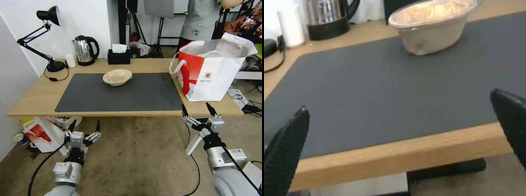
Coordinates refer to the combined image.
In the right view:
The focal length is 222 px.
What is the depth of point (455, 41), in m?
0.498
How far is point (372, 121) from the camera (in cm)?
30.6
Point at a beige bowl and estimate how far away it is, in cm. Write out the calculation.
Location: (432, 23)
Endpoints: (399, 36), (473, 11)
Size in pixels = sqrt((473 - 399)^2 + (36 - 11)^2) = 78 px
Real size: about 15.5 cm
Depth = focal length * real size / size in pixels = 222 * 15.5 / 78 = 44.1 cm
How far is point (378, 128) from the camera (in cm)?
29.0
